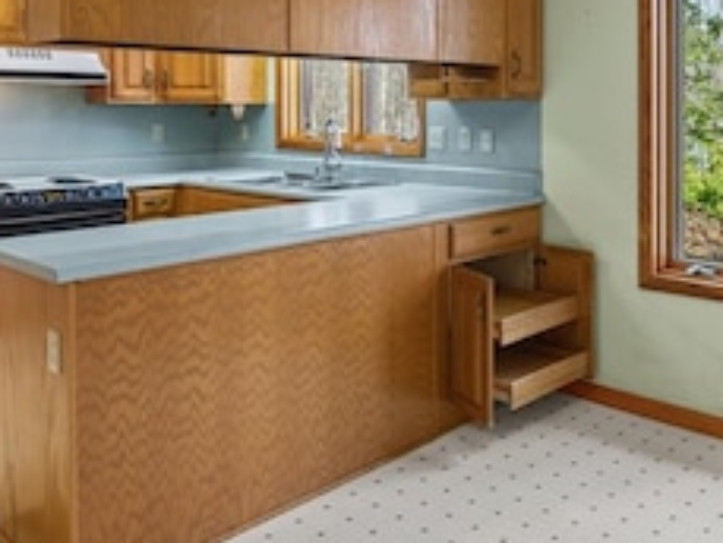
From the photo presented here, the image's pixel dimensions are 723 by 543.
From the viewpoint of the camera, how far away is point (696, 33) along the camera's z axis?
126 inches

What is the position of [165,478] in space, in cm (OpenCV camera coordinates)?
(-52, 55, 258)

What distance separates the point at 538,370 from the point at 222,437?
1318mm

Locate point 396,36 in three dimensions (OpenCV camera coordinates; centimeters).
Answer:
(14, -89, 307)

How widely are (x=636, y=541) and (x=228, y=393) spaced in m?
1.29

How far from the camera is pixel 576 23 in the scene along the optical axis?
137 inches

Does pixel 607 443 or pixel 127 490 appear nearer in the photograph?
pixel 127 490

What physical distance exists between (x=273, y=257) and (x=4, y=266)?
75 centimetres

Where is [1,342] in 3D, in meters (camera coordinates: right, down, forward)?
(-1.03, 0.18, 2.72)

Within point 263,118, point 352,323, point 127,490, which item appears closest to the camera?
point 127,490

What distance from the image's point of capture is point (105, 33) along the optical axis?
90.3 inches

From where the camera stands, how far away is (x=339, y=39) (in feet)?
9.47

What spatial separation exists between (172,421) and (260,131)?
3.21m

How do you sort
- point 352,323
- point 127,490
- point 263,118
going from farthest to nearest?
point 263,118 → point 352,323 → point 127,490

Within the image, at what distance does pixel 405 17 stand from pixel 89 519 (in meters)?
1.91

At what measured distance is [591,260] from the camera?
359 cm

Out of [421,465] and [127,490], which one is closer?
[127,490]

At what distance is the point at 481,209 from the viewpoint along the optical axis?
3.44 m

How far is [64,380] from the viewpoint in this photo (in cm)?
238

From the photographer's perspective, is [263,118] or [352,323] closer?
[352,323]

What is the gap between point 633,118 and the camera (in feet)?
10.9

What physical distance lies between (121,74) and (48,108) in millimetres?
458

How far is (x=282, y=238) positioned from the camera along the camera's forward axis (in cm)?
274
